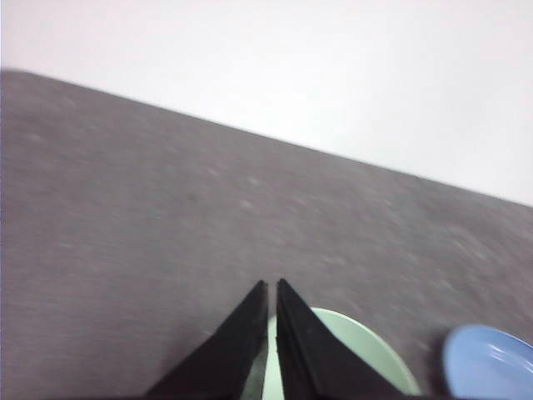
Q1. What translation, sideways and vertical only, points the jaws at the blue plate @ <489, 365>?
A) right by 9.5 inches / up by 9.8 inches
B) right by 9.5 inches / down by 9.8 inches
C) left by 9.5 inches / down by 9.8 inches
D) left by 9.5 inches / up by 9.8 inches
A1. B)

Q2. Teleop check — nudging the hand 20 inches forward, would it still be short of the blue plate @ <489, 365>?
A) No
B) Yes
A2. A)

